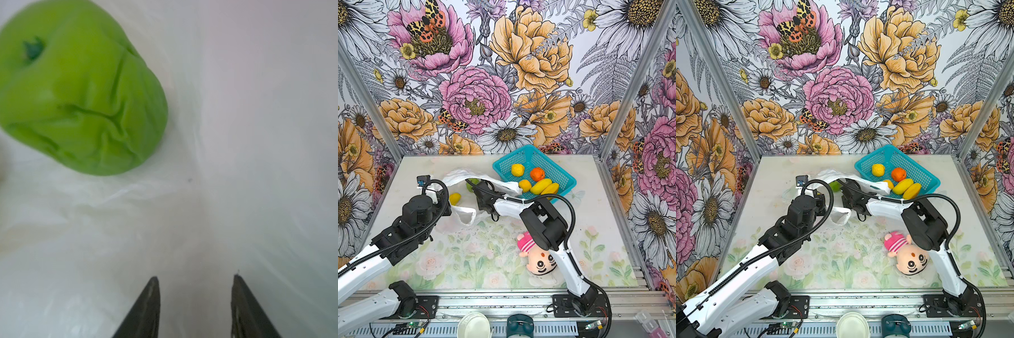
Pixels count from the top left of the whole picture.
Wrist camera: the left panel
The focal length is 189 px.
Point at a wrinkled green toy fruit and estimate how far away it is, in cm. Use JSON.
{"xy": [73, 87], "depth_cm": 7.6}
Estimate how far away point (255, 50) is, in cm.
15.4
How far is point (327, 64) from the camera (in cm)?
15.1
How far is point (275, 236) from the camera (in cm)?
11.5
